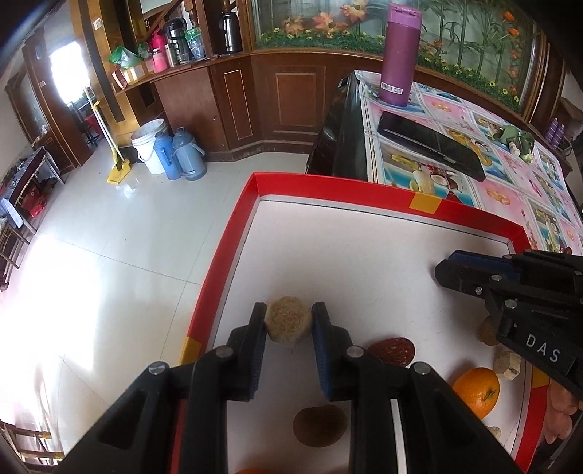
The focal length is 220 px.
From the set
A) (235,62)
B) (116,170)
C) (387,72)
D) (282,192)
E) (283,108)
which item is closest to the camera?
(282,192)

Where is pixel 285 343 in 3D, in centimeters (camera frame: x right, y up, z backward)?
(-0.1, -4.4, -10.2)

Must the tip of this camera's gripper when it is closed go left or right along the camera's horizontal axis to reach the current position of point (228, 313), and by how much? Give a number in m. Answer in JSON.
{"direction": "left", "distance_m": 0.037}

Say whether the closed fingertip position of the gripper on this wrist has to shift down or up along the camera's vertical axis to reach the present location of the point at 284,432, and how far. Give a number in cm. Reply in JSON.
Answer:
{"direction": "down", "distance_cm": 6.5}

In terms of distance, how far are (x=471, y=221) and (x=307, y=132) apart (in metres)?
1.372

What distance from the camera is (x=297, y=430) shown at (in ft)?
0.263

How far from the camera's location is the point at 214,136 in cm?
127.2

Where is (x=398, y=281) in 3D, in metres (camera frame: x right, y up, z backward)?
(0.074, -0.020, -0.137)

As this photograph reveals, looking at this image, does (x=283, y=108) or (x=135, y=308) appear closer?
(x=135, y=308)

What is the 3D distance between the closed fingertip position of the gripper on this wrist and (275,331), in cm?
3.1

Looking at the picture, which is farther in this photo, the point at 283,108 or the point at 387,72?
the point at 283,108

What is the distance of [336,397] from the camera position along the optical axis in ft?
0.200

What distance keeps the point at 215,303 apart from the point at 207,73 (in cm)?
130.0

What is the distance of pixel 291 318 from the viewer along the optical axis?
0.104 m

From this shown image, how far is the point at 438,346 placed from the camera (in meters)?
0.110

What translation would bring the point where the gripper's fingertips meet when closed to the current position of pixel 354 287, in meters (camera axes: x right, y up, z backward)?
(0.042, 0.012, -0.007)

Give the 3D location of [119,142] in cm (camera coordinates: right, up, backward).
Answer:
(-154.4, 99.3, -143.2)

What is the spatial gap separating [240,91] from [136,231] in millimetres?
1079

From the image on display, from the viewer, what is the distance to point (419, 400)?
0.046m

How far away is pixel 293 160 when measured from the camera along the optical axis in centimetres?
140.5

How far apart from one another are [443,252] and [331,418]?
142 millimetres

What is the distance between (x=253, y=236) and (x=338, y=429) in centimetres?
13.5

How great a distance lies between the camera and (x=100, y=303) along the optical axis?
949 millimetres

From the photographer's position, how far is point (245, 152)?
4.641 ft

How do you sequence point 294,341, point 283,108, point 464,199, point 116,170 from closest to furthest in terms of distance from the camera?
point 294,341 < point 464,199 < point 283,108 < point 116,170

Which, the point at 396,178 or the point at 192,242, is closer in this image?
the point at 396,178

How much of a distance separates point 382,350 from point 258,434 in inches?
3.27
